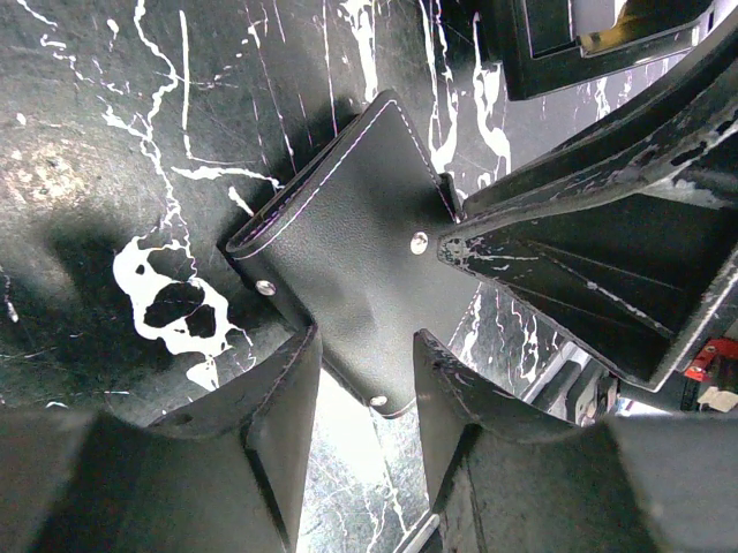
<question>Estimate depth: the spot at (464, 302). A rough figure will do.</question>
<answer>Around 20 cm</answer>
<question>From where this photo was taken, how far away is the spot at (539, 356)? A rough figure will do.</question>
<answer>Around 31 cm</answer>
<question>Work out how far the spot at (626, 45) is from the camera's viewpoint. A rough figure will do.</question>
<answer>Around 16 cm</answer>
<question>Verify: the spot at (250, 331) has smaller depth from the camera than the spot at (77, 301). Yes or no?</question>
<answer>No</answer>
